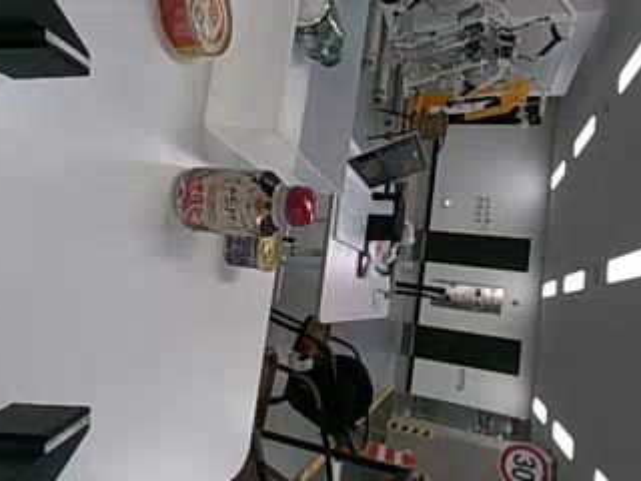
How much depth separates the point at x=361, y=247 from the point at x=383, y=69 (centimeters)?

294

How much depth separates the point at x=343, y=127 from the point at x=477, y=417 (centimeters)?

747

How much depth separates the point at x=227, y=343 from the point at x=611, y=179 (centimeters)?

477

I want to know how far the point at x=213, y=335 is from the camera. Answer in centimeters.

51

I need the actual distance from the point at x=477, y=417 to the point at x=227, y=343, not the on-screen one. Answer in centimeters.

876

